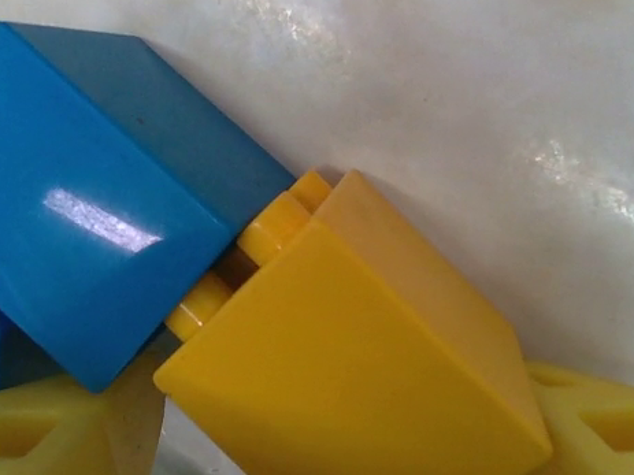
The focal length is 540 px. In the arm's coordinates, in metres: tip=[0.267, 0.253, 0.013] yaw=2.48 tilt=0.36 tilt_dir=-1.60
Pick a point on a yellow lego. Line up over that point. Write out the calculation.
Yellow lego: pixel (356, 370)
Going straight down, the gripper lands at: (322, 377)
Offset right in the picture ≈ 0.010 m
Offset up in the picture ≈ 0.017 m
Picture right, in the arm's axes = (cos(yaw), sin(yaw)) = (cos(2.48), sin(2.48)) = (-0.789, 0.614)
Picture up, in the arm's axes = (-sin(yaw), cos(yaw)) = (-0.614, -0.789)
Move = offset right × picture right + offset up × picture up = 0.010 × (-0.789, 0.614) + 0.017 × (-0.614, -0.789) = (-0.018, -0.007) m
Target = tip + move = (0.267, 0.253) + (-0.018, -0.007) = (0.249, 0.246) m
Distance to move = √((-0.018)² + (-0.007)²) = 0.019 m
Already lined up (within 0.02 m)? 0.019 < 0.02, so yes
